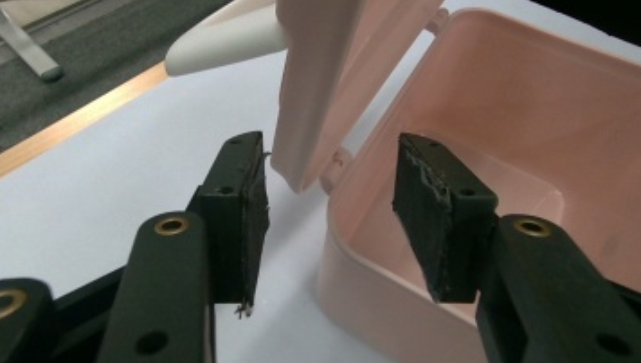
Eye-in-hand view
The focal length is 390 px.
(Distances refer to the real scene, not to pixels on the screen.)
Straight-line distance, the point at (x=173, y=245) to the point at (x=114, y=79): 144.7 centimetres.
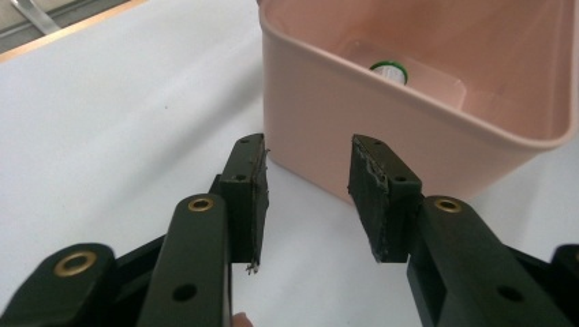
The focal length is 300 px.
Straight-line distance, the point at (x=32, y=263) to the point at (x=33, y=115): 13.7 centimetres.
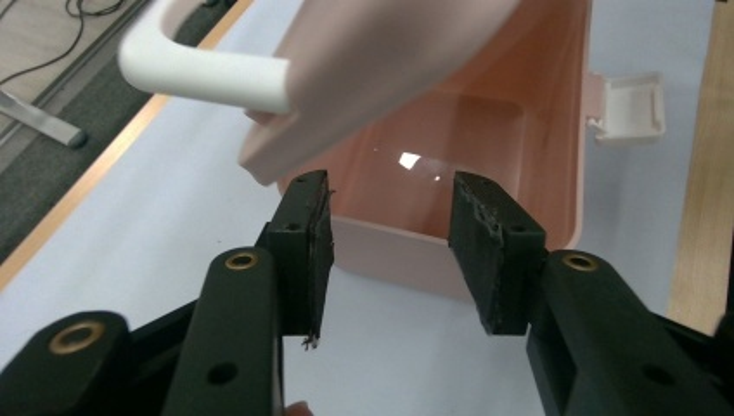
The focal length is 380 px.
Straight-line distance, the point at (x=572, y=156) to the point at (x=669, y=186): 18.8 centimetres.
